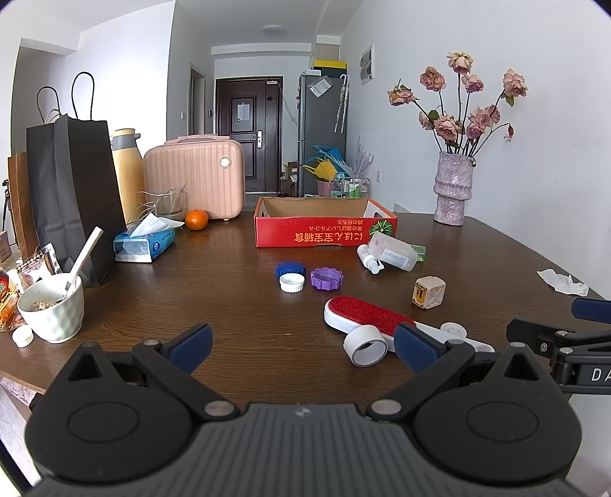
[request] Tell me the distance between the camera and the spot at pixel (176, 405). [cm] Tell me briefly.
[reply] About 5.6 centimeters.
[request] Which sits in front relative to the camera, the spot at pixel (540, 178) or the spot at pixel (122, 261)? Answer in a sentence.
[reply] The spot at pixel (122, 261) is nearer.
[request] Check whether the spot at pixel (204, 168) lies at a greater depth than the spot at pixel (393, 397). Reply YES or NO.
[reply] YES
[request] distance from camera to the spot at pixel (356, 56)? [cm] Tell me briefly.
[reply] Approximately 250.8 centimeters.
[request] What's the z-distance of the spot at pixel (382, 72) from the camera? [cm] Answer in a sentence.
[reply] I'd say 189.1 centimeters.
